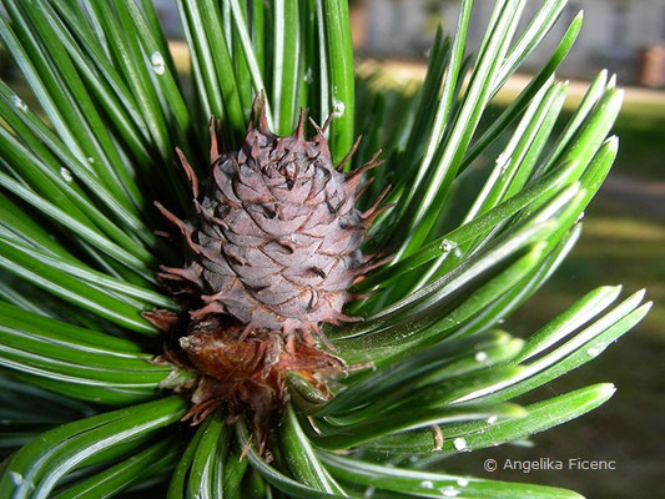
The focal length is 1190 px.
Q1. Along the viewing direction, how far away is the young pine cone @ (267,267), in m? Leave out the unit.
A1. 0.062

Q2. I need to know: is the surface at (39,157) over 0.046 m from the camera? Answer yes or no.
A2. Yes.

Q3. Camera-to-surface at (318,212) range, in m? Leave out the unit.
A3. 0.062

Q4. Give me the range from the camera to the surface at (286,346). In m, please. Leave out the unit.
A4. 0.065

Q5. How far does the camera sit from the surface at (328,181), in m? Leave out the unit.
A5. 0.062

